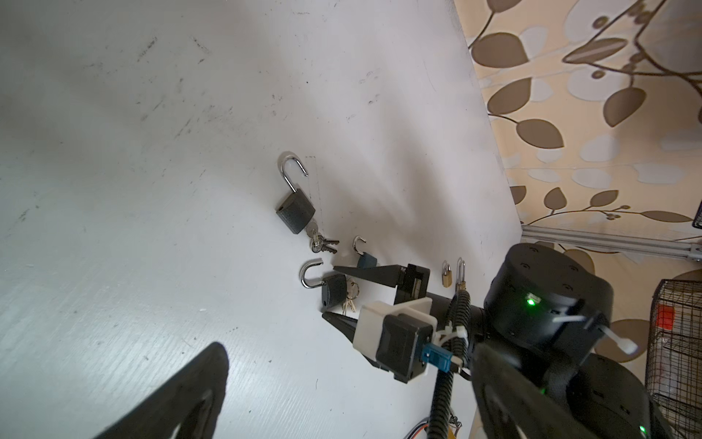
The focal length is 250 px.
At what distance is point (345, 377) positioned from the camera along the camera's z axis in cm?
32.2

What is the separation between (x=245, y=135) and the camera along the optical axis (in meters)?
0.209

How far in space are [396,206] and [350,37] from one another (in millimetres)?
206

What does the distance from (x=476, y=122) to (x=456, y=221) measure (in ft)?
0.678

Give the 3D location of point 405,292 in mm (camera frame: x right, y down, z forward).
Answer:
(54, 68, 243)

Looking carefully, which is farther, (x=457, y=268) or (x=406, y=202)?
(x=457, y=268)

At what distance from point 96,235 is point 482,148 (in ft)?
2.089

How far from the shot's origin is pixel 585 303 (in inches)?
6.68

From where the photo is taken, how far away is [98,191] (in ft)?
0.501

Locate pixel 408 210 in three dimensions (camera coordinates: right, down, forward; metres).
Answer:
(0.090, -0.012, 0.382)

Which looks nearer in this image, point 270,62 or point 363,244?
point 270,62

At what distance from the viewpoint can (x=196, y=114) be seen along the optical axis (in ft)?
0.604

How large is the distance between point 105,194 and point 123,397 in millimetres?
132

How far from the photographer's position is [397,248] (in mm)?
371

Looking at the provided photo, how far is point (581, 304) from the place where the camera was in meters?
0.172

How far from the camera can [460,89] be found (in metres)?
0.462

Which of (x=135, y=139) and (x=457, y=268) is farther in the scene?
(x=457, y=268)

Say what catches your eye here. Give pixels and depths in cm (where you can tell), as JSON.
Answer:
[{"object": "brass padlock", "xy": [447, 275], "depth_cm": 47.8}, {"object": "small blue padlock", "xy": [366, 260]}]
